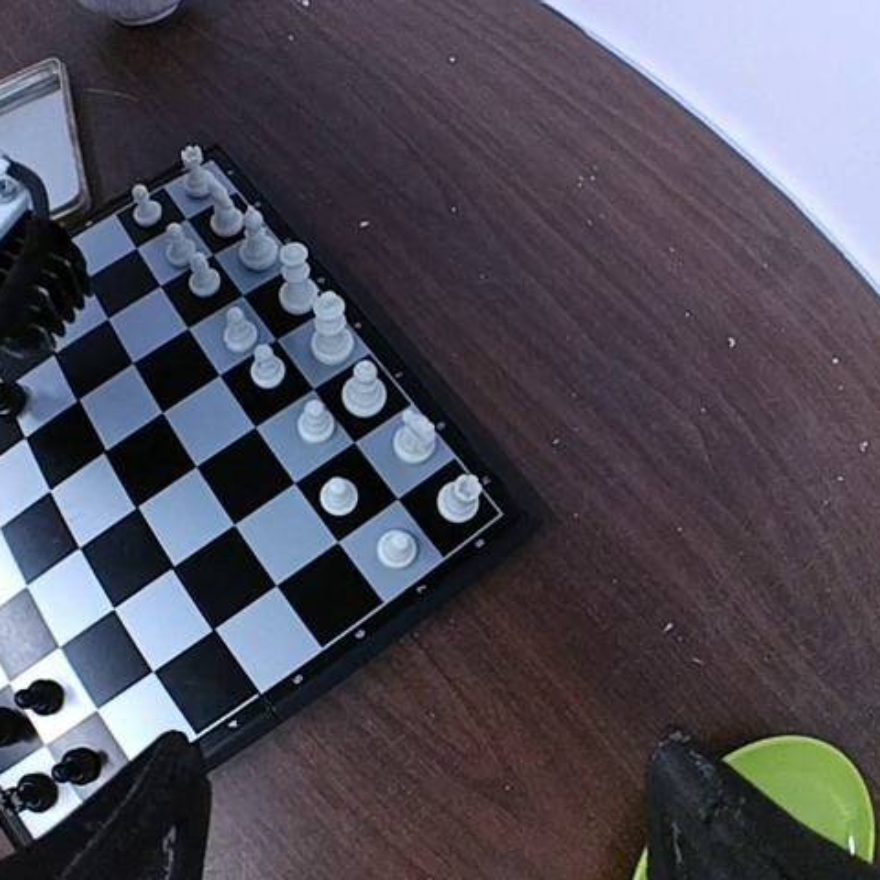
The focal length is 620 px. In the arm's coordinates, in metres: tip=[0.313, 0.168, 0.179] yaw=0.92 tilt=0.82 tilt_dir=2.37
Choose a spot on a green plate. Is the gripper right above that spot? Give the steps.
Green plate: at (798, 770)
Where the gripper would land: (378, 717)
Gap right in the picture ≈ 0.207 m
Gap up in the picture ≈ -0.050 m
Picture right, in the arm's axes = (cos(yaw), sin(yaw)) = (cos(0.92), sin(0.92)) = (0.606, 0.796)
Picture up, in the arm's axes = (-sin(yaw), cos(yaw)) = (-0.796, 0.606)
Move = gap right × picture right + gap up × picture up = 0.207 × (0.606, 0.796) + (-0.050) × (-0.796, 0.606) = (0.165, 0.134) m
Target = tip + move = (0.313, 0.168) + (0.165, 0.134) = (0.478, 0.302) m
Distance to move = √(0.165² + 0.134²) = 0.213 m
Lined up (within 0.02 m)? 0.213 ≥ 0.02, so no
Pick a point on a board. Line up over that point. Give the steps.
Board: at (131, 545)
Where the gripper would land: (378, 717)
Gap right in the picture ≈ -0.107 m
Gap up in the picture ≈ 0.068 m
Picture right, in the arm's axes = (cos(yaw), sin(yaw)) = (cos(0.92), sin(0.92)) = (0.606, 0.796)
Picture up, in the arm's axes = (-sin(yaw), cos(yaw)) = (-0.796, 0.606)
Move = gap right × picture right + gap up × picture up = -0.107 × (0.606, 0.796) + 0.068 × (-0.796, 0.606) = (-0.119, -0.044) m
Target = tip + move = (0.313, 0.168) + (-0.119, -0.044) = (0.194, 0.124) m
Distance to move = √((-0.119)² + (-0.044)²) = 0.127 m
Lined up before moving (within 0.02 m)? 0.127 ≥ 0.02, so no
